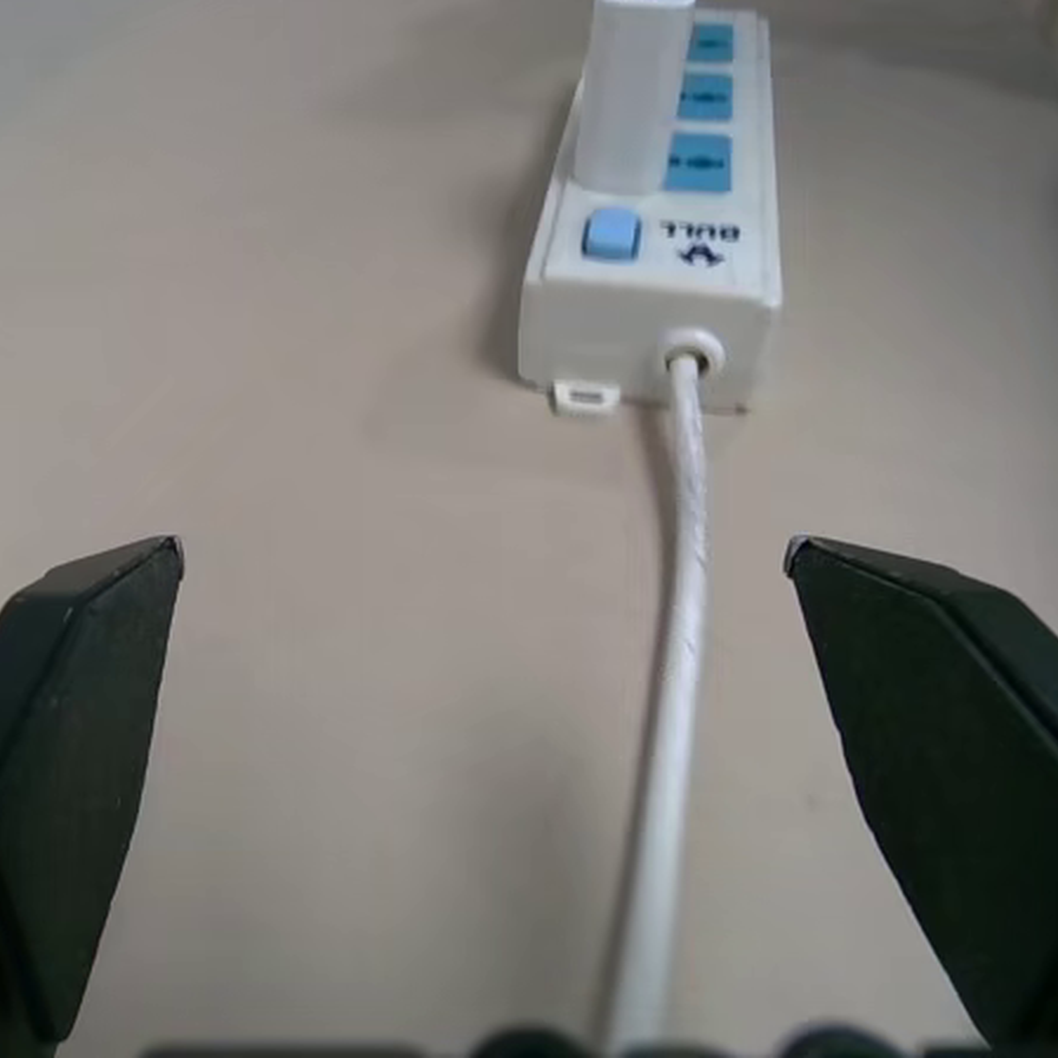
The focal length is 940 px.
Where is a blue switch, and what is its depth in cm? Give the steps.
Pixel: (701, 168)
Edge pixels: (670, 162), (731, 162)
Apparent size = 731 − 670 = 61 px
Actual size ≈ 1.5 cm
Depth = focal length × actual size / apparent size = 940 × 1.5 / 61 = 23.1 cm
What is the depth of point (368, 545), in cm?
19.5
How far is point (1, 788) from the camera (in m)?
0.061
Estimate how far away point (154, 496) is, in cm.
20.6
